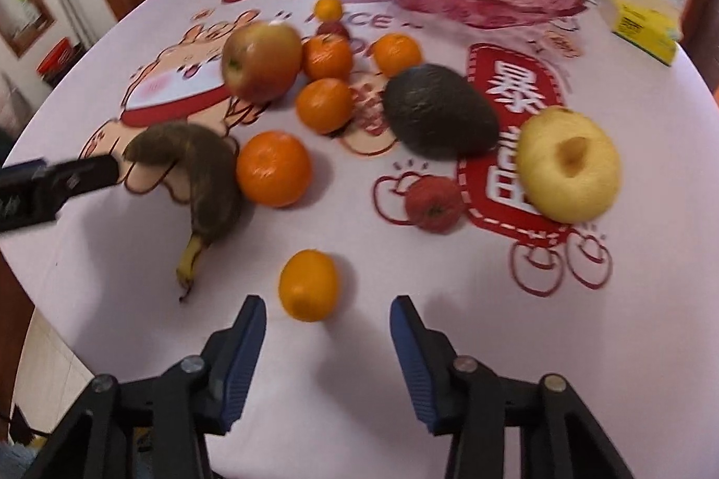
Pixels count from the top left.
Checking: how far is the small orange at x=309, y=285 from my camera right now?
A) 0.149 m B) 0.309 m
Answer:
A)
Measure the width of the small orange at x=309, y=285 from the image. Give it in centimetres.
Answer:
3.1 cm
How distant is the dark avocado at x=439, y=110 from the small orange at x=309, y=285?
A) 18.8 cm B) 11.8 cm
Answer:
B)
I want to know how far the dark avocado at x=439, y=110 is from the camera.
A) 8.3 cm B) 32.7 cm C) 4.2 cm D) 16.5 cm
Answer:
D)
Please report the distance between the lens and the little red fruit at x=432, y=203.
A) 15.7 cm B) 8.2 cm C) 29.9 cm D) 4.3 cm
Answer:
A)
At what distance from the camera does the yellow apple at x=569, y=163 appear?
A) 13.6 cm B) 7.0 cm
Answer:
A)
